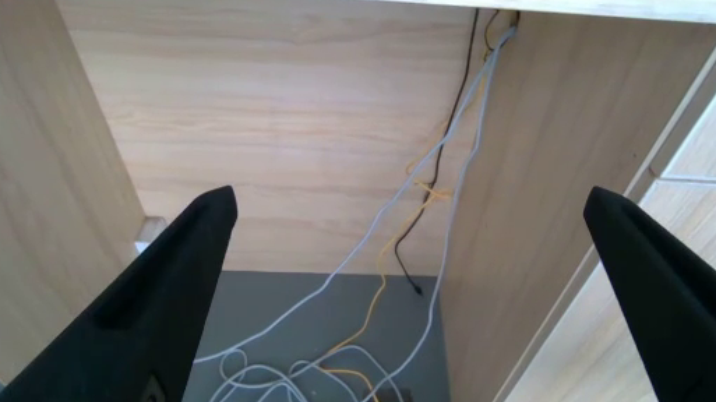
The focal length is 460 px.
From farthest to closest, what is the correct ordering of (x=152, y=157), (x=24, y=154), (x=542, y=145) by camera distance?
(x=152, y=157) > (x=24, y=154) > (x=542, y=145)

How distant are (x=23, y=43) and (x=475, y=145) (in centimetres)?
74.3

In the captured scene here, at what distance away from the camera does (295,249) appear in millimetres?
1180

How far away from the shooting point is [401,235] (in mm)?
1123

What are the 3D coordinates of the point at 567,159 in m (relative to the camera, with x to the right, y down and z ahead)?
(0.237, -0.046, 0.519)

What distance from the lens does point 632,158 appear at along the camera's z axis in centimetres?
39.6

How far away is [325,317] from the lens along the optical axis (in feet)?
3.777

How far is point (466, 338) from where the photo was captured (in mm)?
916

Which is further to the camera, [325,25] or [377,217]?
[377,217]

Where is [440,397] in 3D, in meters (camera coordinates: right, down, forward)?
(0.187, 0.440, 1.028)

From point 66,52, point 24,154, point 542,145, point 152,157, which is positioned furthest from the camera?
point 152,157

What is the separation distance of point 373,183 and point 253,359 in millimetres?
493

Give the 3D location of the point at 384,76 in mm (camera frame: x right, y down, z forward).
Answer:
(49, -221, 839)

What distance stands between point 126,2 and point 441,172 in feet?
2.086

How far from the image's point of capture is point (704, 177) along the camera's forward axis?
0.351 meters

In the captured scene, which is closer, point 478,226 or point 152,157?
point 478,226

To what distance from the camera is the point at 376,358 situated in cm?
108.3

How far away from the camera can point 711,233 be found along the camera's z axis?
0.394 metres

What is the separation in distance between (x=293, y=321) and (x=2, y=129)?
697 mm

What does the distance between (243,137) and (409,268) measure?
1.776 ft

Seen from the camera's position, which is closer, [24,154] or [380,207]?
[24,154]

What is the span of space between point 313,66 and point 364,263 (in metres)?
0.549

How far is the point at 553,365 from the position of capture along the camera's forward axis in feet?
1.941
